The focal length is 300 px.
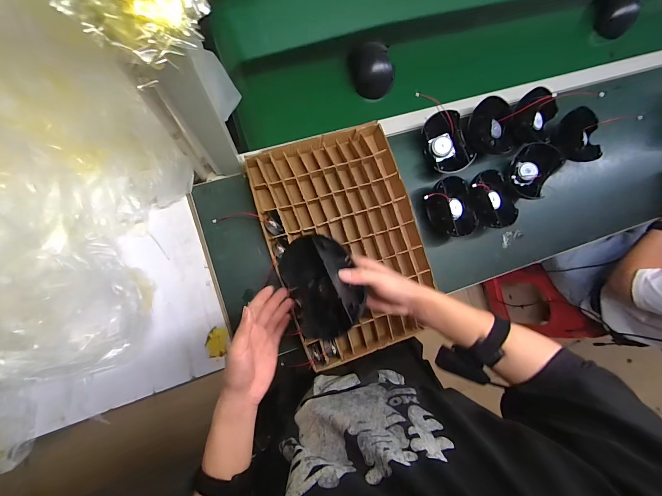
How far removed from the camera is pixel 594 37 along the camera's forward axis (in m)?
0.864

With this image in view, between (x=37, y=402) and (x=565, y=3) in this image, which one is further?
(x=565, y=3)

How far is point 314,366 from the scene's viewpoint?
58.5 centimetres

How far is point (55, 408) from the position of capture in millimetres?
560

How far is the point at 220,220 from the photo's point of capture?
2.085 feet

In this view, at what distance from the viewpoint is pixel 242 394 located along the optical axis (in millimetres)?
363

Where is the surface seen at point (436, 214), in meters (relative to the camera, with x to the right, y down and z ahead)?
(0.231, -0.073, 0.657)

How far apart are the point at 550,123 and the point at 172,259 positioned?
91.5 centimetres

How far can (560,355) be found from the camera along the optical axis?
0.370m

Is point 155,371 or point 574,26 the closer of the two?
point 155,371

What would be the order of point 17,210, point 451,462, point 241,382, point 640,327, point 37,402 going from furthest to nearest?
point 640,327 → point 37,402 → point 17,210 → point 241,382 → point 451,462

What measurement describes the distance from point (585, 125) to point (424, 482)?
0.858 m

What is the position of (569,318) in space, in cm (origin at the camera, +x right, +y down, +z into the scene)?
(85.2, 25.2, 107.0)

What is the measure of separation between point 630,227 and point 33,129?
137.0 cm

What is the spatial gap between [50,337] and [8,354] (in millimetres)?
58

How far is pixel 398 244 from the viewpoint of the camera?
2.137ft

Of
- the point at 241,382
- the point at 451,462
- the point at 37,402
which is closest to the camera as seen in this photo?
the point at 451,462

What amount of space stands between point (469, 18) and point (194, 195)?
97.7 centimetres

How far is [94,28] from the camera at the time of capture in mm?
208

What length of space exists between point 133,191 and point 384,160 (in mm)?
510

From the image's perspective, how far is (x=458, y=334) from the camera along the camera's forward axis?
39.4 cm

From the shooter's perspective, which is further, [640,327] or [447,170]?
[640,327]

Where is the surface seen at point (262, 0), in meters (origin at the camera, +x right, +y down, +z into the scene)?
(-0.172, -0.619, 0.748)
